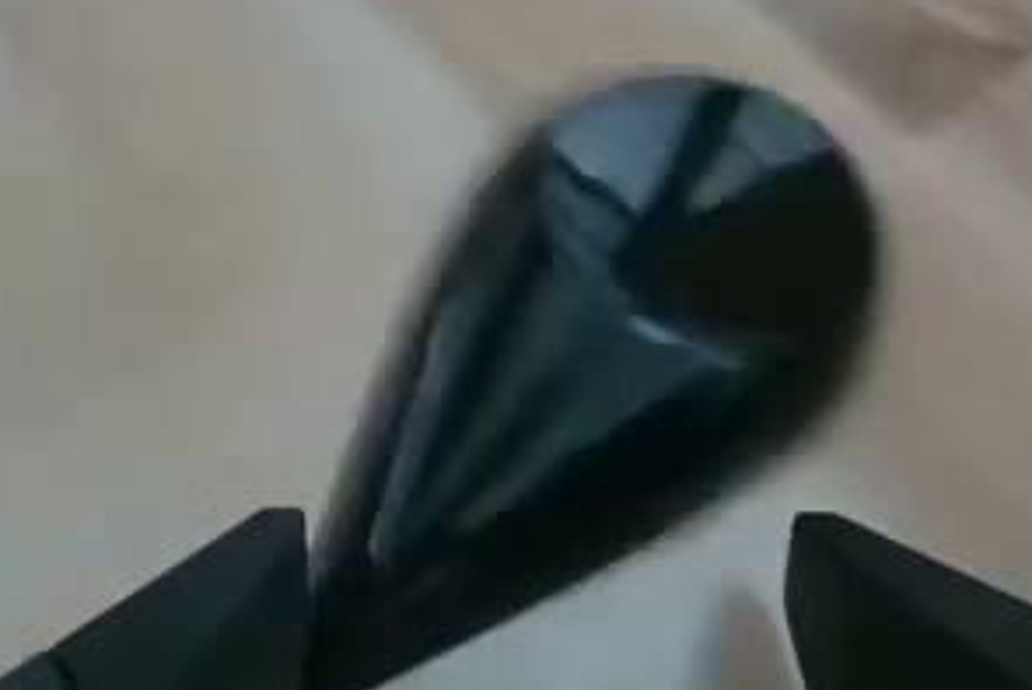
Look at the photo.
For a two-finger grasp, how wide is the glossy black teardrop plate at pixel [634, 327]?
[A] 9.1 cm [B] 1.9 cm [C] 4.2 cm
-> C
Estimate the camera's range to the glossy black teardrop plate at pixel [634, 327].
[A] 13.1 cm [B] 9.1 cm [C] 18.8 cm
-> A
